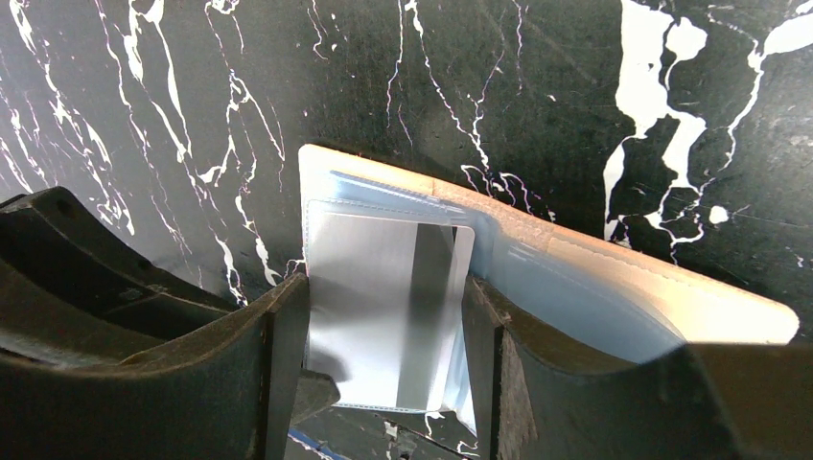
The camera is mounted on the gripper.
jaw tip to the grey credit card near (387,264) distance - 0.4 inches.
